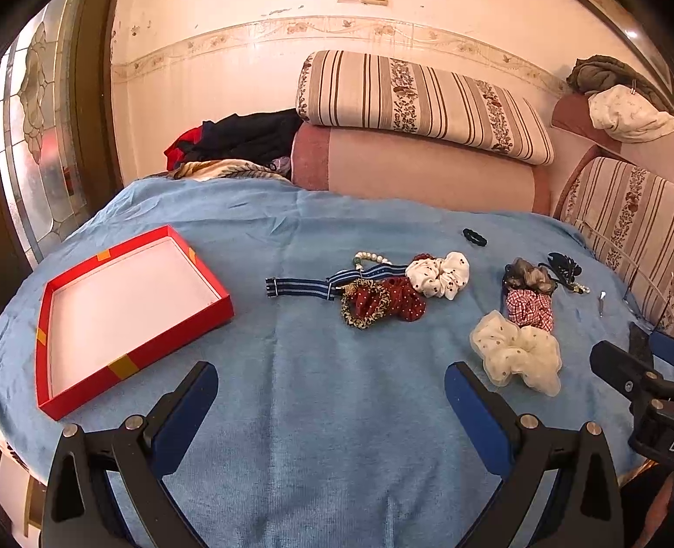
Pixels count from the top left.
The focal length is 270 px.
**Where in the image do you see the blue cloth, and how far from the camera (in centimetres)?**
(317,430), 18.7 centimeters

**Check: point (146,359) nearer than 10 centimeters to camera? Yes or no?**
no

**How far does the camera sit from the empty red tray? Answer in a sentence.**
It's roughly 27.2 centimeters from the lens.

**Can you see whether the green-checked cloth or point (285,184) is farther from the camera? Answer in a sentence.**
I don't see the green-checked cloth anywhere in the frame.

